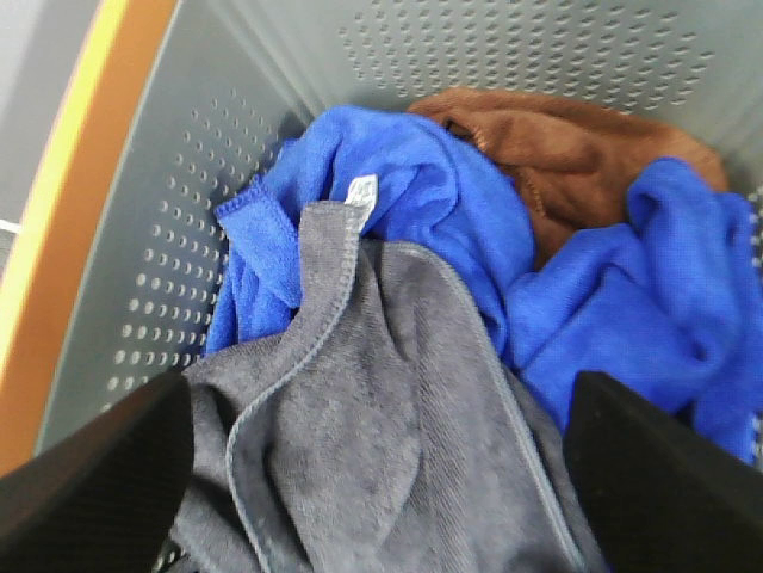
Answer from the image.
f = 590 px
Compared with panning left, does panning the camera right carry more or less chance of the rust-brown cloth near (572, 143) blocking the middle of the view?
a. less b. more
Answer: b. more
To get the rust-brown cloth near (572, 143) out of the picture by the longest sideways route, do I slide it left or right?
a. right b. left
Answer: b. left
